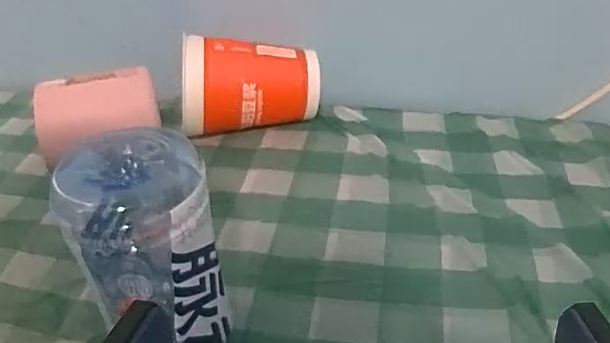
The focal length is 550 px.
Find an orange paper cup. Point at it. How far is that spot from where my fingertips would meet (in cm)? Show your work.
Where the fingertips would meet: at (372, 317), depth ~ 12.9 cm
Orange paper cup: at (237, 85), depth ~ 41.1 cm
Ahead = object depth - fingertip depth = 41.1 - 12.9 = 28.2 cm
Right of the fingertips ~ -10.2 cm
Down from the fingertips ~ -9.9 cm
Straight-line distance = sqrt(ahead**2 + right**2 + down**2) = sqrt(28.2**2 + (-10.2)**2 + (-9.9)**2) = 31.6 cm
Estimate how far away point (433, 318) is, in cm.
28.8
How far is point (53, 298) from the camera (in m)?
0.29
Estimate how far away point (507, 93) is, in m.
0.47
